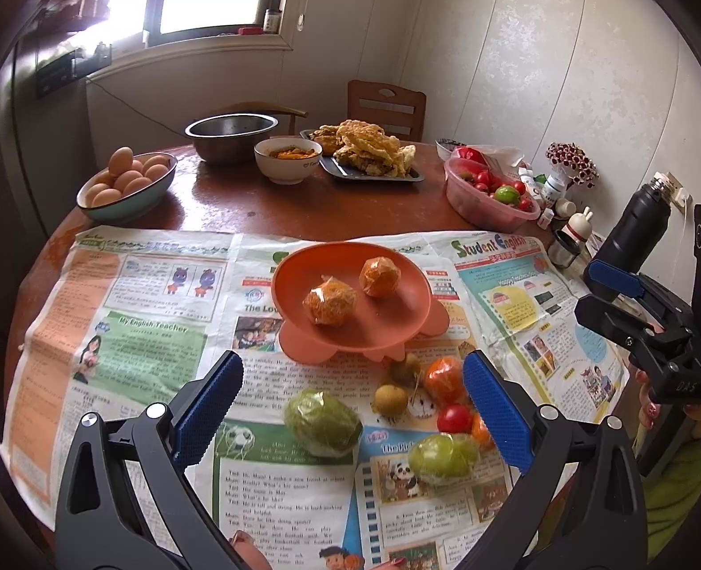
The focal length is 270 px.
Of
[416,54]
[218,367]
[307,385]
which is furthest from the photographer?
[416,54]

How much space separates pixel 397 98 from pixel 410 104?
7.5cm

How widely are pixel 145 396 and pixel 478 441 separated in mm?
270

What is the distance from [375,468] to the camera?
0.568 feet

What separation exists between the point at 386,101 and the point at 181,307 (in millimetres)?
1238

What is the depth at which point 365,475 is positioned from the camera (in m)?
0.168

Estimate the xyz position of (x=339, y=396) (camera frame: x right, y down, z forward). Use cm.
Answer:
(-0.9, 9.1, 21.0)

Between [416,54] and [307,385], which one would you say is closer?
[307,385]

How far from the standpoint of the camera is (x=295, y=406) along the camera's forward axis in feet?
0.539

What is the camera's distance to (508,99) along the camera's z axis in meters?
0.747

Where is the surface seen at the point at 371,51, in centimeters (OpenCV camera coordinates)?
(10.6, -116.5, 99.9)

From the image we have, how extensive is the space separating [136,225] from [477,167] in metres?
0.645

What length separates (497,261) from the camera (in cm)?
38.9

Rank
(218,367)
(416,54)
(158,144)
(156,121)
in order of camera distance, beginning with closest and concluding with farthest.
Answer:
(218,367), (156,121), (158,144), (416,54)

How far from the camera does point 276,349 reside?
22.7 cm

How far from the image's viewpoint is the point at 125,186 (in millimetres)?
284

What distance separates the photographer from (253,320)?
24.3 centimetres

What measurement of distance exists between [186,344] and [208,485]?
0.125m

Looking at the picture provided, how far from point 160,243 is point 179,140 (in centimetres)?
100.3

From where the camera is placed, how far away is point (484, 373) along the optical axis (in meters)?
0.092

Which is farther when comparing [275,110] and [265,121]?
[275,110]

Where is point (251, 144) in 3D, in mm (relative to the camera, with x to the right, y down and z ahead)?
(-177, -251, 424)
